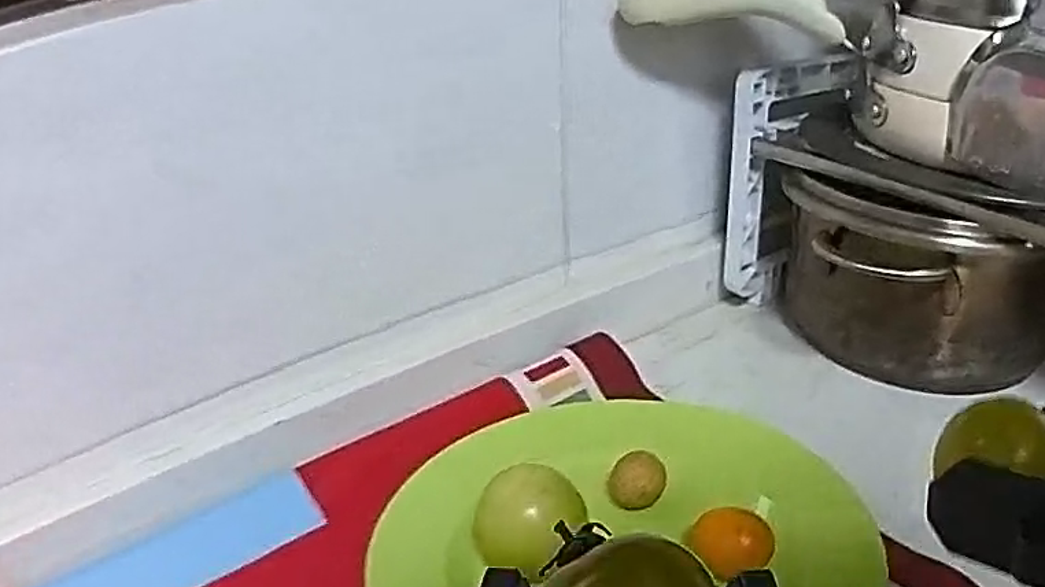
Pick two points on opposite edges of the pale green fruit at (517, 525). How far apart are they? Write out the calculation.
Real span ≈ 4.9 cm
Edge pixels: (486, 562), (561, 473)
Span in the image = √((561 − 486)² + (562 − 473)²) = 116 px
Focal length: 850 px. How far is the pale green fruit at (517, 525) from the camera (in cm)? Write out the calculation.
Depth = focal length × real span ÷ span in the image = 850 × 4.9 ÷ 116 = 35.9 cm
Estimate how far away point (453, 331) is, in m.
0.458
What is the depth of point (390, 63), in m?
0.374
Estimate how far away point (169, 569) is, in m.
0.343
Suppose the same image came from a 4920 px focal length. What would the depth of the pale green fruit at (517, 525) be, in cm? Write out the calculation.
Depth = focal length × real span ÷ span in the image = 4920 × 4.9 ÷ 116 = 207.8 cm
